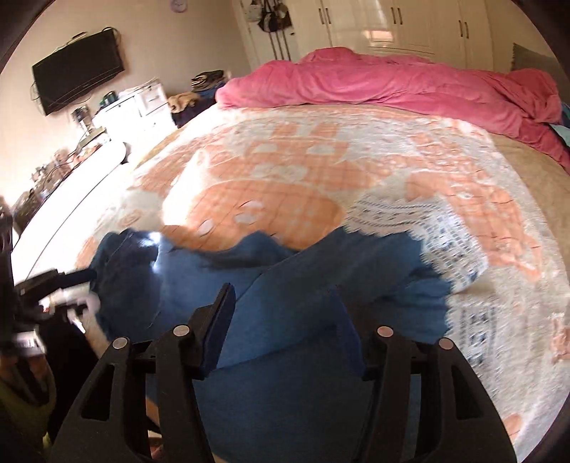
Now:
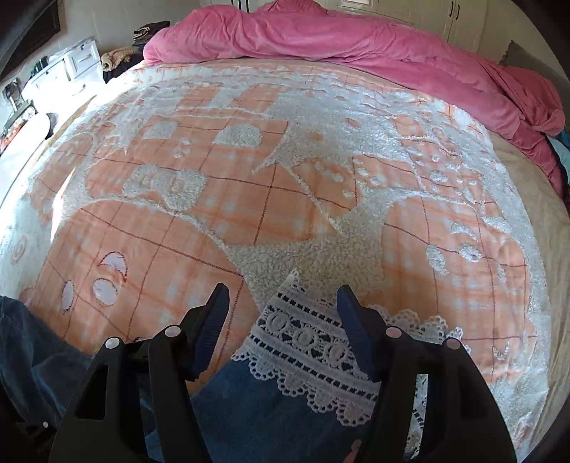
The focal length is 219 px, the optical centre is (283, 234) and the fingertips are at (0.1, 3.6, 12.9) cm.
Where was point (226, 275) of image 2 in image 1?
[328, 201]
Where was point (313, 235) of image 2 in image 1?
[369, 186]
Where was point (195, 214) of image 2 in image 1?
[306, 181]
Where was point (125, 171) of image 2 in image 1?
[248, 167]
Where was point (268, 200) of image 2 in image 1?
[344, 174]
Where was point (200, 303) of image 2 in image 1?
[315, 213]
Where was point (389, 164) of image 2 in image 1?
[409, 157]
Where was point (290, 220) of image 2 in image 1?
[357, 181]
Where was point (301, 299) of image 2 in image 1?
[367, 200]
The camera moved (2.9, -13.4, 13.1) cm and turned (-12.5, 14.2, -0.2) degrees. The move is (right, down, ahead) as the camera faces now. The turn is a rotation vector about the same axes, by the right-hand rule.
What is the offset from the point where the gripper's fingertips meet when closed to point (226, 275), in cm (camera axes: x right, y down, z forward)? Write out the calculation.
In image 1: (328, 201)
Lens distortion: small
Corrected for the turn = (328, 201) rotated by (12.5, -14.2, 0.2) degrees = (274, 151)
Disparity in y = 151 - 275 = -124 px
Pixels from centre = 151 - 234 = -83 px
Depth = (focal length * move down - pixels from centre * move ahead) / disparity = (219 * (-13.4) - (-83) * 13.1) / (-124) = (-2934.6 - (-1087.3)) / (-124) = -1847.3 / (-124) = 14.9 cm
Right of the camera ≈ -4.0 cm
Down from the camera ≈ 2.9 cm
Offset = (right, down, depth) - fingertips = (-4.0, 2.9, 14.9) - (0.1, 3.6, 12.9) = (-4.1, -0.7, 2.0) cm
If I closed now, would that point be between the fingertips? no
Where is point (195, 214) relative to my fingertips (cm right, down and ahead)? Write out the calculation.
In image 1: (306, 181)
Lens distortion: small
Corrected for the turn = (306, 181) rotated by (12.5, -14.2, 0.2) degrees = (251, 126)
Disparity in y = 126 - 214 = -88 px
Pixels from centre = 126 - 234 = -108 px
Depth = (focal length * move down - pixels from centre * move ahead) / disparity = (219 * (-13.4) - (-108) * 13.1) / (-88) = (-2934.6 - (-1414.8)) / (-88) = -1519.8 / (-88) = 17.3 cm
Right of the camera ≈ -7.4 cm
Down from the camera ≈ -1.6 cm
Offset = (right, down, depth) - fingertips = (-7.4, -1.6, 17.3) - (0.1, 3.6, 12.9) = (-7.5, -5.2, 4.4) cm
If I closed now, would that point be between the fingertips? no
